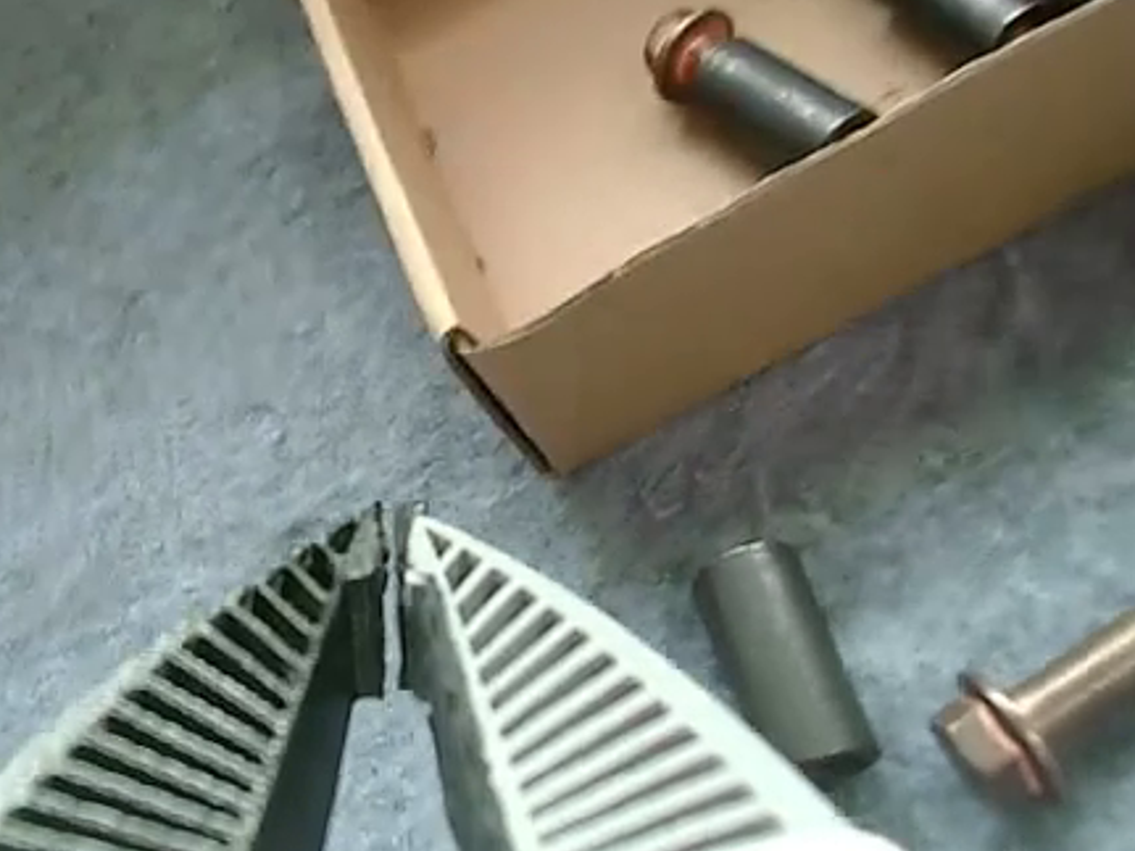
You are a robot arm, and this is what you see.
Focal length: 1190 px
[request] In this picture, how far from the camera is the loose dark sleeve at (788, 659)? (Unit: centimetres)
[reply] 17.8cm
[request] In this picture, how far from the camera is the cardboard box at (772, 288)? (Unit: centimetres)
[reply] 19.9cm
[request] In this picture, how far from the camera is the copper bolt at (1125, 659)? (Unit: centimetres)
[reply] 16.5cm
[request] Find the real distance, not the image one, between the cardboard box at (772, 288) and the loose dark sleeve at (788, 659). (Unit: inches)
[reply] 2.4in
